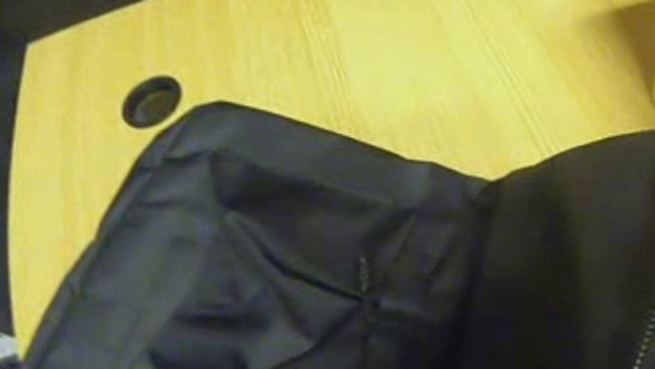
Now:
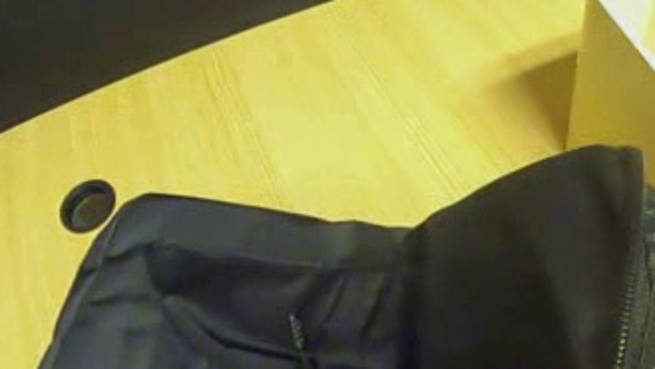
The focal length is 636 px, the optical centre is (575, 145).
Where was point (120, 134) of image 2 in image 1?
[194, 33]
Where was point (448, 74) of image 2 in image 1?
[539, 4]
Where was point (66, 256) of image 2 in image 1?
[122, 150]
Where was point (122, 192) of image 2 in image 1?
[190, 91]
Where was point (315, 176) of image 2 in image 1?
[390, 91]
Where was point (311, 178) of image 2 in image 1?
[386, 93]
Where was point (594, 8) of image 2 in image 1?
out of view
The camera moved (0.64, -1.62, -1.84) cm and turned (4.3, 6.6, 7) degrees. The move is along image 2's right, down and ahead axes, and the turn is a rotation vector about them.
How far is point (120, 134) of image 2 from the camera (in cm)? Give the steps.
Same point in image 1: (194, 33)
Lens distortion: too large to triangulate
Depth ≈ 48.4 cm
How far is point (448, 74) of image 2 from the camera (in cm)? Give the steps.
Same point in image 1: (539, 4)
Lens distortion: too large to triangulate
Depth ≈ 58.4 cm
